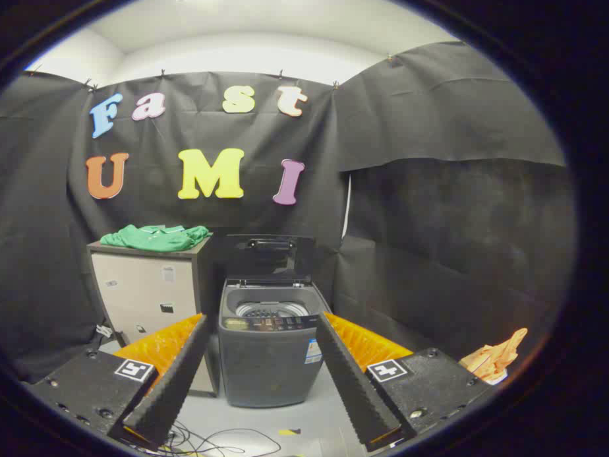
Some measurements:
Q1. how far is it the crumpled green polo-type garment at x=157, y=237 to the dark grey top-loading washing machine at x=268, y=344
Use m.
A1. Roughly 0.536 meters in a straight line.

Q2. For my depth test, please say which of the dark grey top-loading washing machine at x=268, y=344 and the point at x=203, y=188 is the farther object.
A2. The point at x=203, y=188, it's more distant.

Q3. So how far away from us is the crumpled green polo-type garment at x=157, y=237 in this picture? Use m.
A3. I'd say 0.547 meters.

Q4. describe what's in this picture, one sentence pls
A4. A wide-angle view past two gripper fingers shows an open dark grey top-loading washing machine next to a pale cabinet with a green garment on top, in front of black curtains with colourful letters on them.

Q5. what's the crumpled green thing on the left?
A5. It's a piece of clothing, maybe a polo shirt.

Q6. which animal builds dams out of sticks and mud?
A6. the beaver

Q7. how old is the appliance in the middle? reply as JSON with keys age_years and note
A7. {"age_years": null, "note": "can't tell its age from a photo"}

